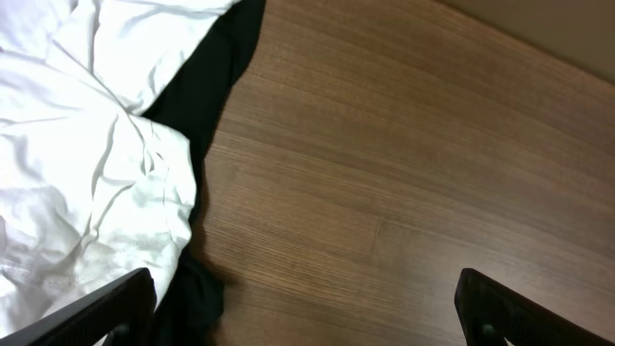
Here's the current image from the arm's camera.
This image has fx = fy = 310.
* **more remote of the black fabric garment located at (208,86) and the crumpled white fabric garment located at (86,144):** the black fabric garment
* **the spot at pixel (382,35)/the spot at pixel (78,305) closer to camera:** the spot at pixel (78,305)
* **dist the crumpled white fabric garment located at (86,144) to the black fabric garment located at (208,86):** 11.8 centimetres
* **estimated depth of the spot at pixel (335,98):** 34.7 centimetres
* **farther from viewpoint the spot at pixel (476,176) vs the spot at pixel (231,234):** the spot at pixel (476,176)
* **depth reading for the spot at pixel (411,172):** 35.3 centimetres
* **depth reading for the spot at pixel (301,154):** 33.1 centimetres
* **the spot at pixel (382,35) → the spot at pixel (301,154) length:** 17.6 centimetres
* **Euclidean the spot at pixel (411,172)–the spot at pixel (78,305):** 33.2 centimetres
